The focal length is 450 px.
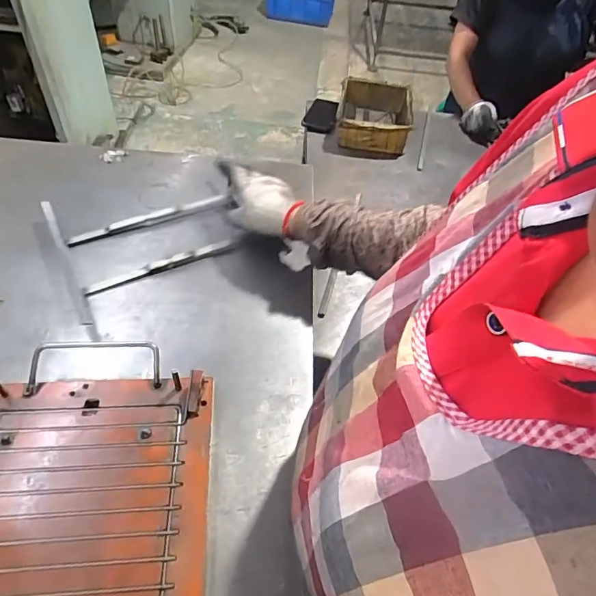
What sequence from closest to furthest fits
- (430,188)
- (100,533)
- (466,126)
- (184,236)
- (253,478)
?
(100,533) < (253,478) < (184,236) < (430,188) < (466,126)

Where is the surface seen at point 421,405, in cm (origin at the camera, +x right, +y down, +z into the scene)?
(5.7, 5.0, 20.7)

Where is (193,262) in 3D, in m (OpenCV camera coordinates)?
(-0.144, -0.049, 0.621)

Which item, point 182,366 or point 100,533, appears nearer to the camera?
point 100,533

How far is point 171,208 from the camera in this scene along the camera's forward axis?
67.5 cm

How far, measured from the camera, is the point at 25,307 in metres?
0.554

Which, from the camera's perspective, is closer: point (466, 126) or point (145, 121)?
point (466, 126)

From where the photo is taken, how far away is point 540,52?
1.258m

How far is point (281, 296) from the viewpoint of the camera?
599 millimetres

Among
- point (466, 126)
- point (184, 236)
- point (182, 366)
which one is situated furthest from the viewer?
point (466, 126)

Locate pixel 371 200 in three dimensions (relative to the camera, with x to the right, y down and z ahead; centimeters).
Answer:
(15.8, -20.9, 96.8)

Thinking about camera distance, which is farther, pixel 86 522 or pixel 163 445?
pixel 163 445

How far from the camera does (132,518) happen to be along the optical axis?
0.400m

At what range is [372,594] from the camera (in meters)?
0.197

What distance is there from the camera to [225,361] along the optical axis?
20.75 inches

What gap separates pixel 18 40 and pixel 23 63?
17.1 cm

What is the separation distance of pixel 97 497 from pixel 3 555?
7.8 centimetres

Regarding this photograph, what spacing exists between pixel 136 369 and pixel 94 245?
21.2 cm

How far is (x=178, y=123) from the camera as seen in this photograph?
238.6 centimetres

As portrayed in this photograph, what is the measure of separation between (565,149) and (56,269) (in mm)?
592

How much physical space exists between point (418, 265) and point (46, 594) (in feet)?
1.265

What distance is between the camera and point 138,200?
68.6 centimetres

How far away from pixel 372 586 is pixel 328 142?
105.1 cm
